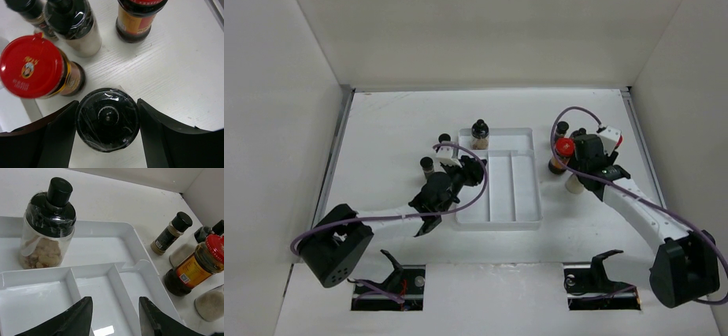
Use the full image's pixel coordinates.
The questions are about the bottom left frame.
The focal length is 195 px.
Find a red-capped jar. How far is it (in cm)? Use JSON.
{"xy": [199, 263], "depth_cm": 35.6}
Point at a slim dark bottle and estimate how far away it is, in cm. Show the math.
Location: (169, 236)
Opposite edges: (153, 251), (188, 215)
Span in pixels = sqrt((188 - 153)^2 + (251 - 215)^2) = 50 px
Physical span: about 11.2 cm
Depth = focal length * physical span / span in pixels = 195 * 11.2 / 50 = 43.7 cm
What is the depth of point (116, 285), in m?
0.34
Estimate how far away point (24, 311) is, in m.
0.26
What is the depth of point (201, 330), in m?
0.41
